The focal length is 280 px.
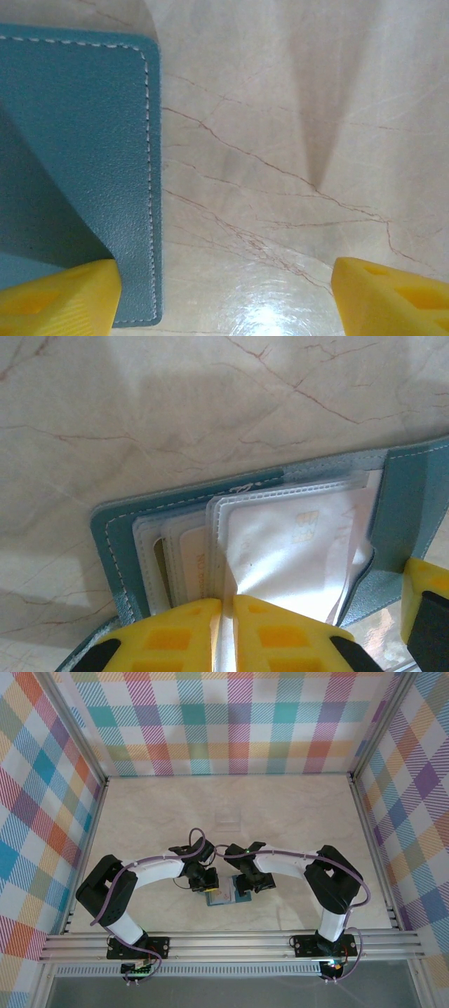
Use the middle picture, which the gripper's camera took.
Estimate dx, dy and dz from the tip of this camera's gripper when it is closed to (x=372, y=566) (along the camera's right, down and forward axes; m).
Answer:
(0.069, -0.007, 0.033)

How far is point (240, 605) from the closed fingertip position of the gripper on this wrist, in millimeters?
15

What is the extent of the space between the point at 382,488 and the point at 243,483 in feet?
0.195

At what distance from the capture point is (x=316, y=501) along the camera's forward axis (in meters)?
0.087

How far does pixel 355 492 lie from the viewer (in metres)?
0.094

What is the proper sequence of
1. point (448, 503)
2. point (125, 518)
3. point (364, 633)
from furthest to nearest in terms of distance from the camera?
point (364, 633), point (448, 503), point (125, 518)

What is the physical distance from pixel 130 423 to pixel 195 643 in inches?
2.09

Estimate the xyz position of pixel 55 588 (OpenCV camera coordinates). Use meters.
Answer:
(-0.047, 0.024, 0.077)

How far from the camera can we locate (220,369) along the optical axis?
6.8cm

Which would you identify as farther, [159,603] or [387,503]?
[387,503]

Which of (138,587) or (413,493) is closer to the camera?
(138,587)

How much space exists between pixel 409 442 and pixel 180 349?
0.097 metres

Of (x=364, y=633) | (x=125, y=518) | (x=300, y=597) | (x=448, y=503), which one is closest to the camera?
(x=125, y=518)

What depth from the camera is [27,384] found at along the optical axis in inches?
2.14

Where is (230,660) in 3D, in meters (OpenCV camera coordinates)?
(0.004, 0.061, 0.107)

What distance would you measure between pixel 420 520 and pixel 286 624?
96 mm

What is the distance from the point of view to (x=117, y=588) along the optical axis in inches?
3.13

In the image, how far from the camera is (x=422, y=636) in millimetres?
118

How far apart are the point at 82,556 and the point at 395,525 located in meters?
0.122

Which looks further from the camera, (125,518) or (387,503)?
(387,503)

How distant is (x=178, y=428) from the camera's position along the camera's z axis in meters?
0.070

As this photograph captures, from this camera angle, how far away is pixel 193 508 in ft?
0.250

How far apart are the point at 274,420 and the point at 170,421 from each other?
0.031 metres

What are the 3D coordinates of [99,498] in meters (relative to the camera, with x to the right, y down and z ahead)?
(-0.031, -0.002, 0.070)

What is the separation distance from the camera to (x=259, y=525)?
8.2 cm

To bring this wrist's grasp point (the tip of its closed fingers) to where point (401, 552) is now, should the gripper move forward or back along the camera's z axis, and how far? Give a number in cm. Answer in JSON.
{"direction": "forward", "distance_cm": 3.7}

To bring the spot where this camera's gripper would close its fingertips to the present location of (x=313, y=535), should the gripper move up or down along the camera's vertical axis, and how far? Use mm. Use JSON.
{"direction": "up", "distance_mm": 25}
